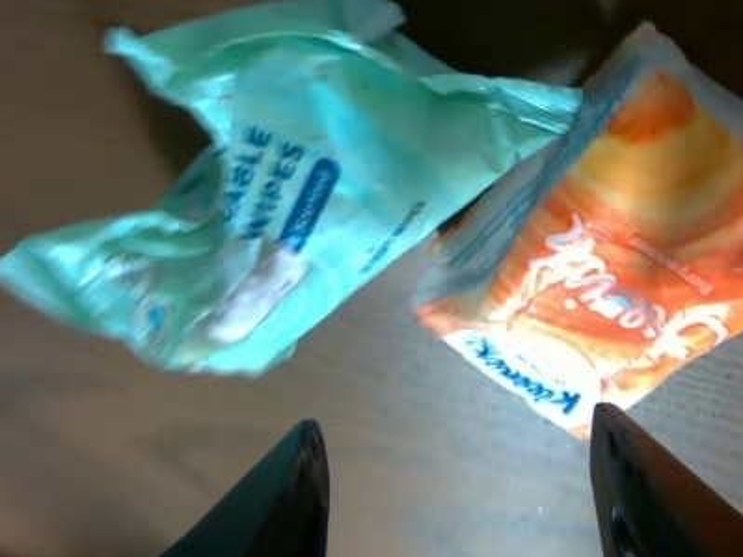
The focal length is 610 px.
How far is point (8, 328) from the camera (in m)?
0.234
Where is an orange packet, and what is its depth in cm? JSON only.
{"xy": [663, 228], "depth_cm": 10.1}
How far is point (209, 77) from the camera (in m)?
0.103
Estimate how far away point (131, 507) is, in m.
0.284
